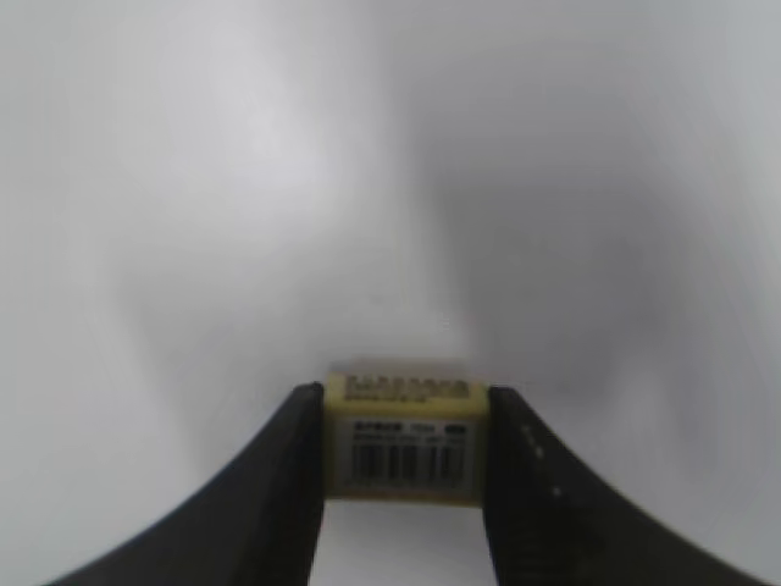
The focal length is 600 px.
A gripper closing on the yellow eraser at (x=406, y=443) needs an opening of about 2.9 cm.
